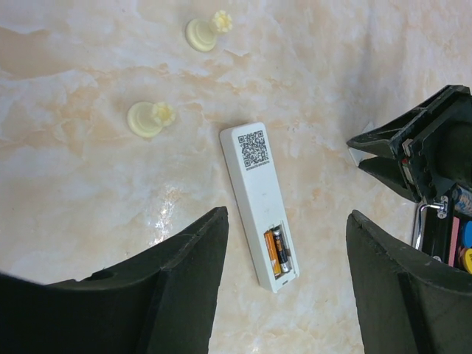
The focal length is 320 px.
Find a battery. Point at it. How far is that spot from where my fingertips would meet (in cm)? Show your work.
Where the fingertips would meet: pixel (284, 218), depth ~ 14.9 cm
Battery: pixel (267, 234), depth ~ 27.5 cm
Ahead = object depth - fingertip depth = 27.5 - 14.9 = 12.6 cm
Right of the fingertips ~ -1.5 cm
Down from the fingertips ~ 3.0 cm
Total distance = sqrt(ahead**2 + right**2 + down**2) = sqrt(12.6**2 + (-1.5)**2 + 3.0**2) = 13.0 cm
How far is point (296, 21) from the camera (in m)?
0.318
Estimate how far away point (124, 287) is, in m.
0.060
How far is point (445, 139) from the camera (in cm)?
29.1
